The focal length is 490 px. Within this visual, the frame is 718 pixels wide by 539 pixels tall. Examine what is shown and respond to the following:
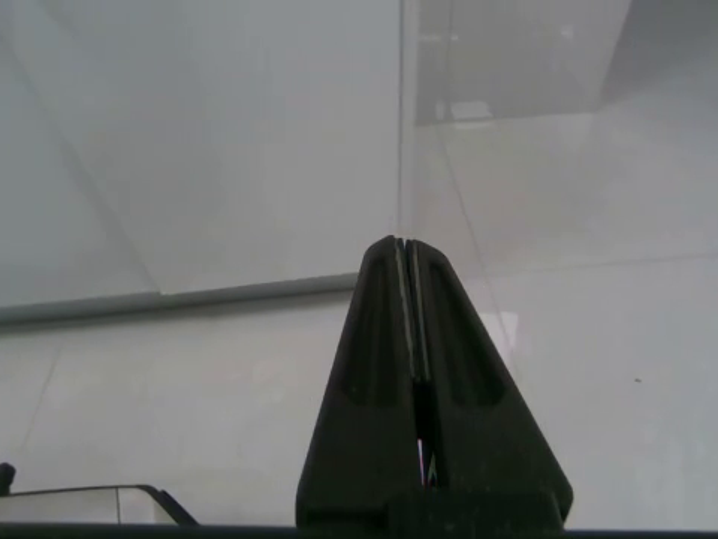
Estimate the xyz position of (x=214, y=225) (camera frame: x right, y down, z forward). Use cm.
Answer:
(-20.6, -6.3, 69.2)

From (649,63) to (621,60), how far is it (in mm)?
73

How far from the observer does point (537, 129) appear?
1115mm

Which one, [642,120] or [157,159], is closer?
[157,159]

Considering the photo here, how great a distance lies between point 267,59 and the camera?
0.508m

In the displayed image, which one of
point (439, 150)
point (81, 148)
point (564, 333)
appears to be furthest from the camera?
point (439, 150)

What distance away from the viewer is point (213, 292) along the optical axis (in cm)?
85.9

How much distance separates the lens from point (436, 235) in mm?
934

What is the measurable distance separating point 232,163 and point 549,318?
0.560m

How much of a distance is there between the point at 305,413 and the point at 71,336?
0.452 metres

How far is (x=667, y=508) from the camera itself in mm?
618

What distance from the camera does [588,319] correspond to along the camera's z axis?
0.796 m

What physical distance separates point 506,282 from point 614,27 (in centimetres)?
66.5

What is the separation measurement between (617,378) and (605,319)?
10.5cm

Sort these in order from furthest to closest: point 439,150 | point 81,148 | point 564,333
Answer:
1. point 439,150
2. point 564,333
3. point 81,148

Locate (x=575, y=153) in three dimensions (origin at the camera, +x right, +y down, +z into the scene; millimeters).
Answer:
(480, -257, 1057)

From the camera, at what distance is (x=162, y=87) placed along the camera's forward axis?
20.52 inches

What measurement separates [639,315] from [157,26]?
80.8 cm

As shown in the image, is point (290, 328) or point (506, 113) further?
point (506, 113)

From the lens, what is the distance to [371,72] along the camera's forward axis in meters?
0.527

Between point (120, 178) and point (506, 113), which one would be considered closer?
point (120, 178)

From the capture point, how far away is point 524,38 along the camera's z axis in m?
1.053

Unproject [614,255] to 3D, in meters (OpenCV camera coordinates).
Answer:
(0.470, -0.026, 0.876)
